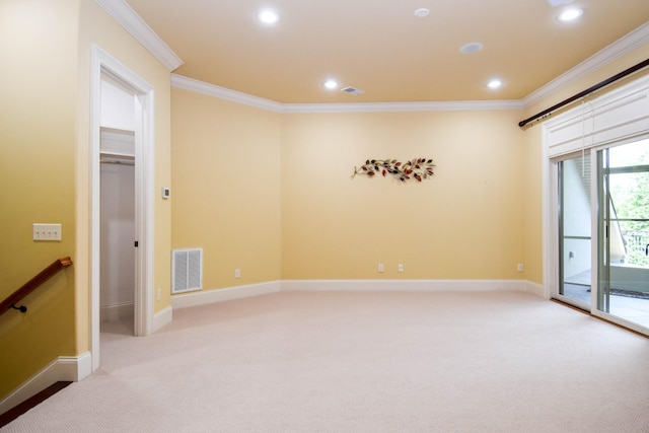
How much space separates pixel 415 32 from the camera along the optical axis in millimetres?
3533

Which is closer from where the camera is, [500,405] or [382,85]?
[500,405]

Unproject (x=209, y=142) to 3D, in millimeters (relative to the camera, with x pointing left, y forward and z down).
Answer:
(1605, 4980, -1032)

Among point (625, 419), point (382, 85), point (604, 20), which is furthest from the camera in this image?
point (382, 85)

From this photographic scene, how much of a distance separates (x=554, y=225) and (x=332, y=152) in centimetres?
342

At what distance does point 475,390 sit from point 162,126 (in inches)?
152

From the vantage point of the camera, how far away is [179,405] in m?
2.26

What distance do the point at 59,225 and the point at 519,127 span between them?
606 cm

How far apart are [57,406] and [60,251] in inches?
39.8

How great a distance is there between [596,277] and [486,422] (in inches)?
123

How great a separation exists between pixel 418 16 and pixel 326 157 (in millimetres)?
2828

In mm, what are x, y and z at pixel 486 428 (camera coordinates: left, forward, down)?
(-902, 1992, 1182)

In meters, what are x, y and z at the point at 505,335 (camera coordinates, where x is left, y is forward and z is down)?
(-1.81, 3.57, 1.19)

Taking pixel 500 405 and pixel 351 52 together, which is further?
pixel 351 52

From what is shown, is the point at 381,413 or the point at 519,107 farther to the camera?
the point at 519,107

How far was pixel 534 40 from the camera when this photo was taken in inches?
144

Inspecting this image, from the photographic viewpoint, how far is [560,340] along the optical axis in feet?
11.2

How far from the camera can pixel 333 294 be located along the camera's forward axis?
5.49 meters

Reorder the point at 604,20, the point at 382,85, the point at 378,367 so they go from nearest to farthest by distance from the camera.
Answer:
the point at 378,367 < the point at 604,20 < the point at 382,85

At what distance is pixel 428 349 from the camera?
10.5ft

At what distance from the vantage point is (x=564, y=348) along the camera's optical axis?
321 cm

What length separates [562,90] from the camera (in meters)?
4.73

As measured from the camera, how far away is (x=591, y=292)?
13.9 ft
